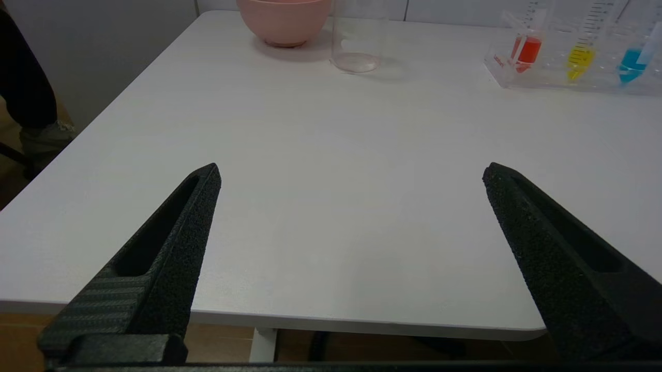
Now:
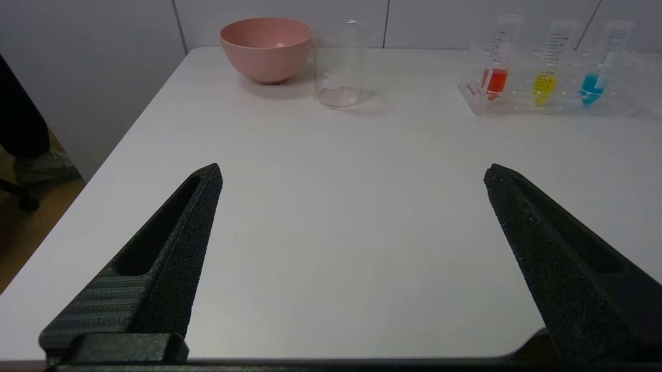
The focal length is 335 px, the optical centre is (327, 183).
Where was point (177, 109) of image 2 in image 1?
[185, 66]
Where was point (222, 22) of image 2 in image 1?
out of view
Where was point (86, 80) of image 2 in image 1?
[93, 42]
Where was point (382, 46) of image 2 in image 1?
[405, 19]
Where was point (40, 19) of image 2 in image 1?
out of view
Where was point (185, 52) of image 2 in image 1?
[196, 14]
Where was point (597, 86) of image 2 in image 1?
[639, 61]
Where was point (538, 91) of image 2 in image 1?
[573, 64]
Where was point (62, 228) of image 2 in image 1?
[56, 174]
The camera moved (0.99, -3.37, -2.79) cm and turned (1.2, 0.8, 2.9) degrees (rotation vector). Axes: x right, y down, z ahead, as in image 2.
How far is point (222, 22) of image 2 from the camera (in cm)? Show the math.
Same point in image 1: out of view, so can't triangulate
Depth ≈ 64.7 cm
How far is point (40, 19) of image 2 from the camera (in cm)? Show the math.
Same point in image 1: out of view, so can't triangulate
Depth ≈ 64.9 cm
